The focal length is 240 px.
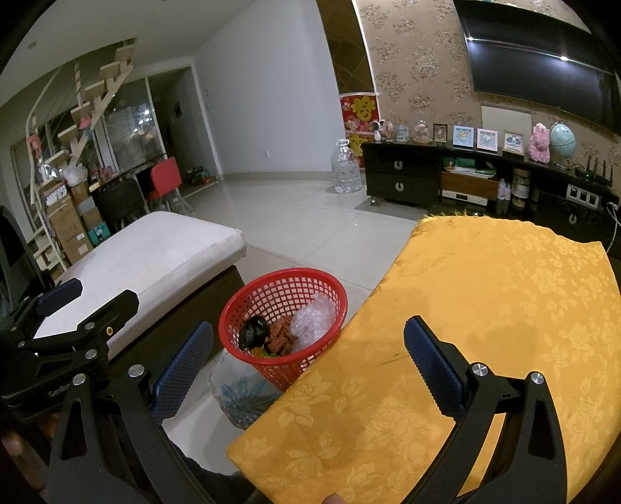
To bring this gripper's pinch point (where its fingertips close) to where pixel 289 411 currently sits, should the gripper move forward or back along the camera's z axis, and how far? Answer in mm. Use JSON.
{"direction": "forward", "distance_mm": 97}

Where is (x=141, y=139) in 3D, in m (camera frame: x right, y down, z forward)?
(-2.372, -1.637, 2.496)

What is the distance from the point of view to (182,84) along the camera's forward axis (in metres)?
2.87

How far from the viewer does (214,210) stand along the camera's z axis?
226.1 cm

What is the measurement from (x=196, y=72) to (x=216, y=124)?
104.5cm

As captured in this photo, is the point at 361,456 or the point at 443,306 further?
the point at 443,306

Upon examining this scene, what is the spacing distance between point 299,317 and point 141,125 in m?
3.67

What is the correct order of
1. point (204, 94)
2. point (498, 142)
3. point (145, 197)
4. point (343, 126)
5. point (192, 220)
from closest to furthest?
point (192, 220)
point (498, 142)
point (343, 126)
point (145, 197)
point (204, 94)

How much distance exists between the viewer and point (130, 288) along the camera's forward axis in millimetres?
453

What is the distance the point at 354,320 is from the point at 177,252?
489 millimetres

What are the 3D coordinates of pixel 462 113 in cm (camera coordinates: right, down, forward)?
(101.9, -93.8, 113.4)

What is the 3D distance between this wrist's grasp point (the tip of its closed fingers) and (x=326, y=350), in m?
0.19

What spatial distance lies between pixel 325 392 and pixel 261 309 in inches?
9.41

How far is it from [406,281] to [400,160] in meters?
1.12

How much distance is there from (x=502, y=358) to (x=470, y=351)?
0.164ft

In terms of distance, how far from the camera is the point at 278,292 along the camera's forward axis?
1.490ft

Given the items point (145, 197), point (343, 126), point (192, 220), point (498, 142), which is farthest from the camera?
point (145, 197)

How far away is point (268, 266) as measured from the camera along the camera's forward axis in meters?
1.21

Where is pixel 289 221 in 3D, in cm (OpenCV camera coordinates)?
(-13.0, -23.0, 162.7)

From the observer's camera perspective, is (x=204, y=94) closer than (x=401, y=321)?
No

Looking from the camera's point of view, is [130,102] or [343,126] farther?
[130,102]

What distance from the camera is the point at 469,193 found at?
1098 mm

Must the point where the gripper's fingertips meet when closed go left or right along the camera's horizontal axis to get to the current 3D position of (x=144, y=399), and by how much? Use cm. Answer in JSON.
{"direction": "left", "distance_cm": 5.2}

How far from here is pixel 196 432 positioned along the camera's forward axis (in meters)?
0.52

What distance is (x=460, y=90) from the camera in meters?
1.04

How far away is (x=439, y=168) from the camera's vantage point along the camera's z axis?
113.7 cm

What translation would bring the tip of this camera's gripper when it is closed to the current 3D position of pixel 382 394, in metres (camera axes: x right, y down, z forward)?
(0.081, 0.119, 0.096)
